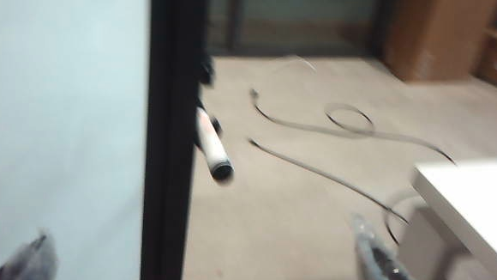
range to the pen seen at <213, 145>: 11 in
